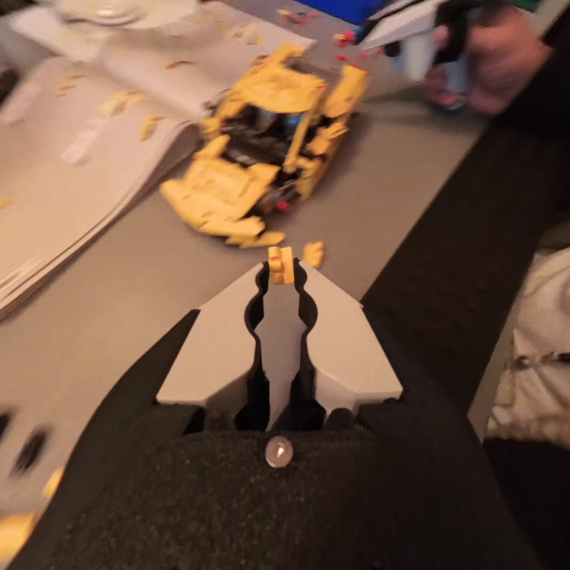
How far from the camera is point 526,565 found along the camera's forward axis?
0.039m

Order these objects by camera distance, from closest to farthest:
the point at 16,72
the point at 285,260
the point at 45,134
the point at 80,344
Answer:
1. the point at 285,260
2. the point at 80,344
3. the point at 45,134
4. the point at 16,72

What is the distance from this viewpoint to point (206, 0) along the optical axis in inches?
15.71

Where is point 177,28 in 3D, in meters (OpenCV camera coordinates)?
(-0.159, -0.379, 0.353)

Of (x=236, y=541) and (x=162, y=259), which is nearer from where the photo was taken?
(x=236, y=541)

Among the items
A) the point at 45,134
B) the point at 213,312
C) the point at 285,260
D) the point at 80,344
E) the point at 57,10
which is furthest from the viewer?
the point at 57,10

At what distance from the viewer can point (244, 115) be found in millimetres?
246

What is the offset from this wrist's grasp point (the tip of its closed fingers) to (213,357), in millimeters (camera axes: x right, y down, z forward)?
(-22, 37, -78)

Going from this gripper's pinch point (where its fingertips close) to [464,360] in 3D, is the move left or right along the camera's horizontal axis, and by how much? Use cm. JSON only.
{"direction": "right", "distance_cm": 13.0}

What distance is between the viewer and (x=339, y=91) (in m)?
0.253

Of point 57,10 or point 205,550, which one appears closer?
point 205,550

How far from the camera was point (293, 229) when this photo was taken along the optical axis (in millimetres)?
240

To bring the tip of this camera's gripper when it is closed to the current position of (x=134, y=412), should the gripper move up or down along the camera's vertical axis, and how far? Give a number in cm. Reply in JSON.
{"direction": "down", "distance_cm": 4.7}

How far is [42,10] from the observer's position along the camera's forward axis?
1.142 feet

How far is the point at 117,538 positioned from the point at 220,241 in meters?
0.211

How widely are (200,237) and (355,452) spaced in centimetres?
21.9

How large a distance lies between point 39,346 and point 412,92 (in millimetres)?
514

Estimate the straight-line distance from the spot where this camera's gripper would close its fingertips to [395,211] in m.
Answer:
0.171

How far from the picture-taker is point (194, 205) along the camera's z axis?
20.5 centimetres

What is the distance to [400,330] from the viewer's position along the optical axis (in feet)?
0.604

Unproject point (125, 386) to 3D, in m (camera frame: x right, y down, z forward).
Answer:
(-0.044, 0.028, 0.066)

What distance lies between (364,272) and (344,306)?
0.142 metres

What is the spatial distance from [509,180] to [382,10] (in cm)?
22.9

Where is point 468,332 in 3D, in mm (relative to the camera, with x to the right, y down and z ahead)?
(140, 36, 182)

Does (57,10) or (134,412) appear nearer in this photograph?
(134,412)

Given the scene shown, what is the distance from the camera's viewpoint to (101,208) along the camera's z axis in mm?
229

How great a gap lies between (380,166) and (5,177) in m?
0.391
